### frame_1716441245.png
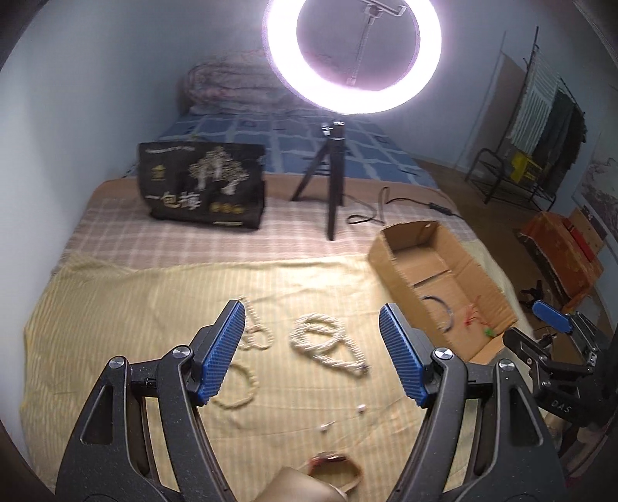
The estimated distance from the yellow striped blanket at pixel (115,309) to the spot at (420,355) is 35.8 centimetres.
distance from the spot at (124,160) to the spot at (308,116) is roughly 81.6 centimetres
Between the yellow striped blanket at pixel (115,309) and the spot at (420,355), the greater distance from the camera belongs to the yellow striped blanket at pixel (115,309).
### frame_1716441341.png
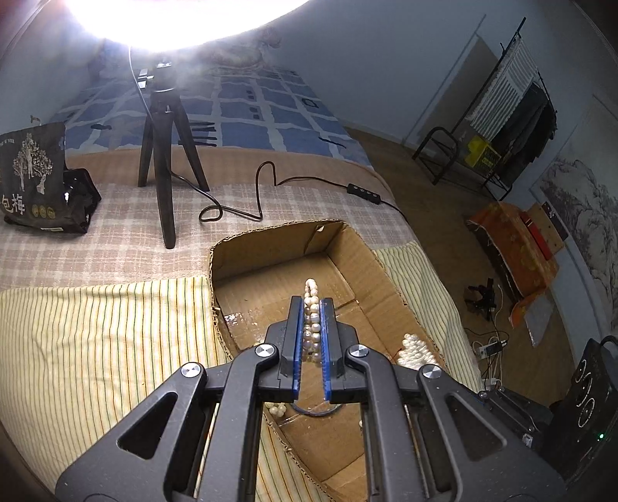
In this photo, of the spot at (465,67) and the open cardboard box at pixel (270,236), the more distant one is the spot at (465,67).
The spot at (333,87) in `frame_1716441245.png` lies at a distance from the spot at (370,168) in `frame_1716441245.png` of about 44.9 centimetres.
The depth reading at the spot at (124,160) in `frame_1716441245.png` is 50.0 centimetres.
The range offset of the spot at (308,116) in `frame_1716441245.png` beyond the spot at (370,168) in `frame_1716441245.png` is 30.0 centimetres.
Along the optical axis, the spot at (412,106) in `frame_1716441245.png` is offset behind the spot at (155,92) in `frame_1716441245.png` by 87.9 centimetres.
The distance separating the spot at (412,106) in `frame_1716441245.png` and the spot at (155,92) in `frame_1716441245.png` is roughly 166.4 centimetres.
